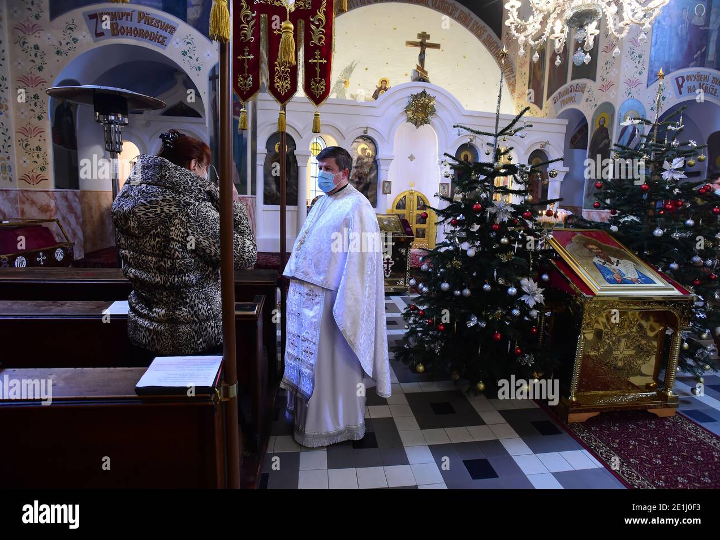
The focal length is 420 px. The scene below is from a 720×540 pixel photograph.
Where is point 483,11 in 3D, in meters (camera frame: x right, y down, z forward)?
(4.23, -8.90, 14.58)

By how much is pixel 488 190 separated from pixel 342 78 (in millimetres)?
11791

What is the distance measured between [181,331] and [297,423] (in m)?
1.39

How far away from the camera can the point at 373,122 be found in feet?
38.2

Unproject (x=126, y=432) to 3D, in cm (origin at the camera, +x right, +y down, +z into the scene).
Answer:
(-90, 63, 165)

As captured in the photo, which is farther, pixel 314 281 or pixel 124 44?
pixel 124 44

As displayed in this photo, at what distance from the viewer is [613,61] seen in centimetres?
1064

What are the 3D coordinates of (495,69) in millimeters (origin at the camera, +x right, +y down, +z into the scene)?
(4733, -7011, 14860)

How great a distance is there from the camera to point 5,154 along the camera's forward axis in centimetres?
706

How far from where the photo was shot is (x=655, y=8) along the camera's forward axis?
26.0 feet

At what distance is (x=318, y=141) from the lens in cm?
1158

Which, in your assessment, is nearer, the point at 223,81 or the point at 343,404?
the point at 223,81

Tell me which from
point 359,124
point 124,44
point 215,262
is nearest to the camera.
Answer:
point 215,262

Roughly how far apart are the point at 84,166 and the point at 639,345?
1055cm

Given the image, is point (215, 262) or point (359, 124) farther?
point (359, 124)

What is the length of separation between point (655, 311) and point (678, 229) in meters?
0.95

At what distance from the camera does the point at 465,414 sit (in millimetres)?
3550

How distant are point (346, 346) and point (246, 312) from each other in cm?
73

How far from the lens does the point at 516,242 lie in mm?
3636

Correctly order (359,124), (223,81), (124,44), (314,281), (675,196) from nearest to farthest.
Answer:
(223,81), (314,281), (675,196), (124,44), (359,124)

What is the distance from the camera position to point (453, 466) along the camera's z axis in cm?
285

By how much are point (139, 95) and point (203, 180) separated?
7.57 ft

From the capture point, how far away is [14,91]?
23.6ft
